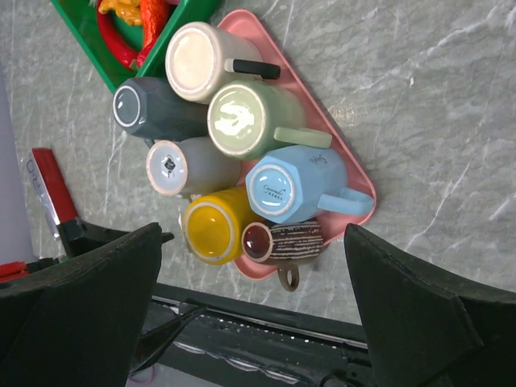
Question: From the camera's view, a person staring at the light blue ceramic mug located at 298,181 hears 'look at the yellow mug located at 215,219'. Which way do they turn, right or left?
Answer: Left.

Question: Pushing the light blue ceramic mug located at 298,181 away from the yellow mug located at 215,219: left or right, camera view?
Answer: Right.

